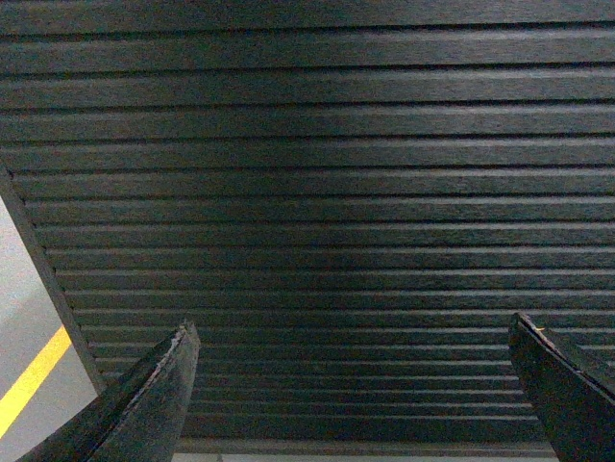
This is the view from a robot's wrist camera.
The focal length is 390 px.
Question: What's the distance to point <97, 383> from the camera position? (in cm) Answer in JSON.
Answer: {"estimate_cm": 42.1}

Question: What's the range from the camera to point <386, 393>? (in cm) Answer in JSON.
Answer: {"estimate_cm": 40.8}

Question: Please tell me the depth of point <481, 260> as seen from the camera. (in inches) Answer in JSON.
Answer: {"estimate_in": 12.9}

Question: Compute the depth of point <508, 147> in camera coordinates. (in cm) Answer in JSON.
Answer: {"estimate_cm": 28.1}

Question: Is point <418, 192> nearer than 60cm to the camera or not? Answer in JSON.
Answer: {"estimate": true}

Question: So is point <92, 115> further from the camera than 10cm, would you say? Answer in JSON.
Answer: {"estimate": true}

